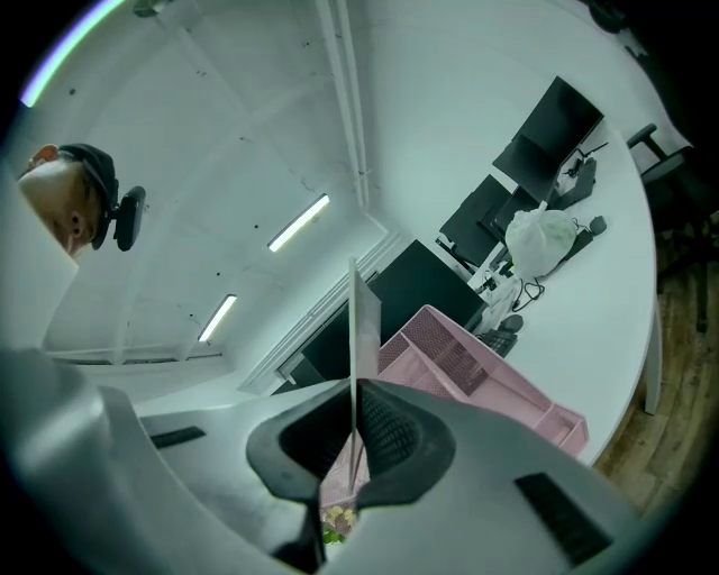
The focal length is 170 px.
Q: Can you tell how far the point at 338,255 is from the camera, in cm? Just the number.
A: 323.1
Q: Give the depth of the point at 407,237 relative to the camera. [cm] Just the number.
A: 343.7
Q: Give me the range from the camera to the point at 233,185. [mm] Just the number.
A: 1589
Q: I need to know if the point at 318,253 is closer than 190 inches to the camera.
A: Yes
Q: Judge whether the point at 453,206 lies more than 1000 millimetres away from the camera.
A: Yes
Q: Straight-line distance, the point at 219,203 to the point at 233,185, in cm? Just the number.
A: 27.8
